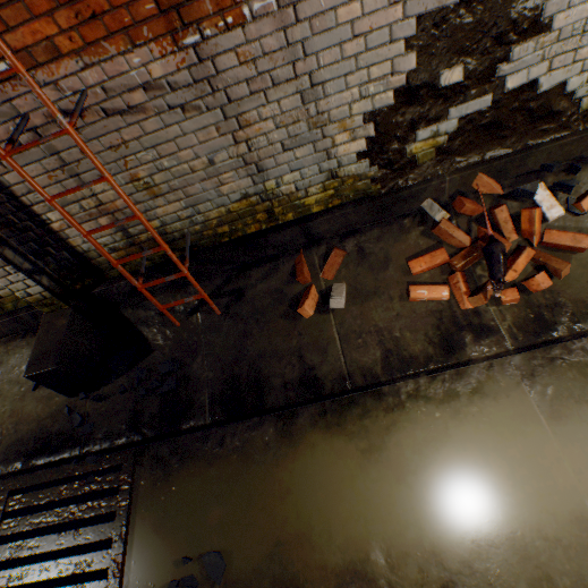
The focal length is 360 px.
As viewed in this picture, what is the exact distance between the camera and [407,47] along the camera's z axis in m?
2.42

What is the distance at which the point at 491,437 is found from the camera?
250 cm

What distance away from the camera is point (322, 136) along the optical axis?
2.80 meters

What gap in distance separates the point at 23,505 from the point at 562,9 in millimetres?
5582

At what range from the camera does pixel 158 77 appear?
7.72ft

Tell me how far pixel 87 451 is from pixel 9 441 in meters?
0.98

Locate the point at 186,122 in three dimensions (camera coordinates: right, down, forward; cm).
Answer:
(-74, -117, 259)

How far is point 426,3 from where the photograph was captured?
225cm

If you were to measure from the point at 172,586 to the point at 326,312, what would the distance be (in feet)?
7.83

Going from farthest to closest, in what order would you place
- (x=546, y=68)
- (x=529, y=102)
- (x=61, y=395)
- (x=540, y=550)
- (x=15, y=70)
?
(x=61, y=395)
(x=529, y=102)
(x=546, y=68)
(x=540, y=550)
(x=15, y=70)

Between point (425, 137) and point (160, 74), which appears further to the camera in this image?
point (425, 137)

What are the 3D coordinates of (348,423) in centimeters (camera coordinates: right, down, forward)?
(44, 104, 284)

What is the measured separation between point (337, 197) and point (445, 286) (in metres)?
1.21

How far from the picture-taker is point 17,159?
2.61 metres

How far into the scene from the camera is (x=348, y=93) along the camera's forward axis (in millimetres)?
2595

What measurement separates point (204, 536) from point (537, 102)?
4.13m

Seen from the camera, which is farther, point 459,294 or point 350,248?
point 350,248

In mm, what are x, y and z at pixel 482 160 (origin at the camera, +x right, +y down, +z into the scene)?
(1585, -1113, 3131)

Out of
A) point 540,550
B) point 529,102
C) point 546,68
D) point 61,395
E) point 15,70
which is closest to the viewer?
point 15,70

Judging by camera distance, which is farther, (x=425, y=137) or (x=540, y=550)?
(x=425, y=137)

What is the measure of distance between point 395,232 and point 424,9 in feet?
5.05

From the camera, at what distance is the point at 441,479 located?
2431 mm

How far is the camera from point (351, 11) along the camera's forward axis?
224cm
